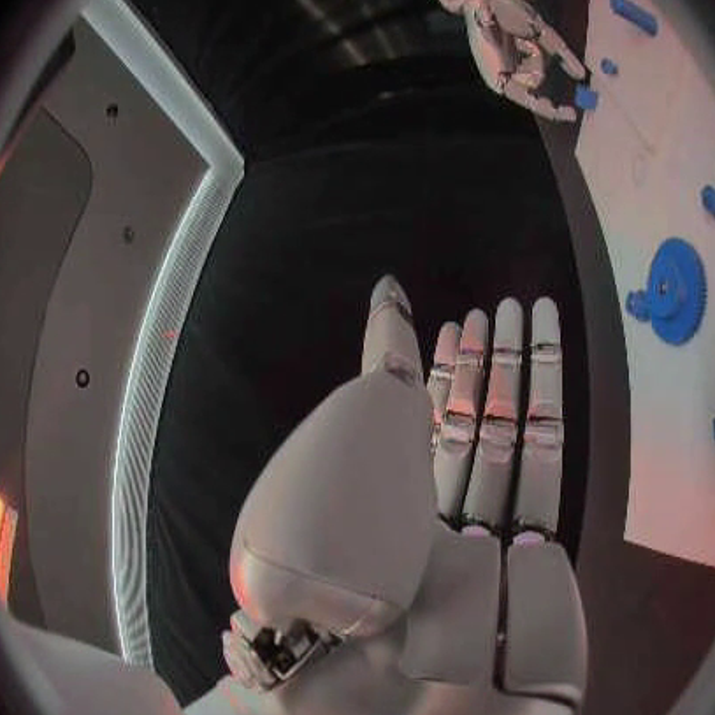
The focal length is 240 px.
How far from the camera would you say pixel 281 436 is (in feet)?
2.295

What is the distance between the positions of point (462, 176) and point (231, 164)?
1.597m

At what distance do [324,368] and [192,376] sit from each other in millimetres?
738

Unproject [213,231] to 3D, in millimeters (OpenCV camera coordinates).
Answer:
(-935, -658, 1321)

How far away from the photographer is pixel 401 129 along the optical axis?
0.923 metres

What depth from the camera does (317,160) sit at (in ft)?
3.621

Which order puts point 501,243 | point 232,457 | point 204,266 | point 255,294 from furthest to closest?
point 204,266
point 255,294
point 232,457
point 501,243

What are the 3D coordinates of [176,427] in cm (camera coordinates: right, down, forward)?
(-86.9, 25.4, 93.9)

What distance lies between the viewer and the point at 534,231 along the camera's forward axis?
0.549 meters

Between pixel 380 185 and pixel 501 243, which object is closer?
pixel 501 243

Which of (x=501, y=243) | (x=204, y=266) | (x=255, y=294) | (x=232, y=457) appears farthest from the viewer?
(x=204, y=266)

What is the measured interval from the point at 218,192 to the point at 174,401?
1.128 m

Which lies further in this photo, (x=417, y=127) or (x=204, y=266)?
(x=204, y=266)

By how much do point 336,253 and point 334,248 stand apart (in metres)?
0.024

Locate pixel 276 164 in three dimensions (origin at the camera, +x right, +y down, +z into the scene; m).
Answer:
(-0.520, -0.975, 1.291)

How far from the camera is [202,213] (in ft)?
4.196

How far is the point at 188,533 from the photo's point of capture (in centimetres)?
75.0

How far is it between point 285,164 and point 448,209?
3.466 ft

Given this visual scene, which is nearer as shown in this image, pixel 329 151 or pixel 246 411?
pixel 246 411

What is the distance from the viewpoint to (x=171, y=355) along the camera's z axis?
1106 millimetres

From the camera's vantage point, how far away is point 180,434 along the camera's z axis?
0.917 meters

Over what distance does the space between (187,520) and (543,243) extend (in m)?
1.514

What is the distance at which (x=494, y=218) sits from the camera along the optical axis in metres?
0.627
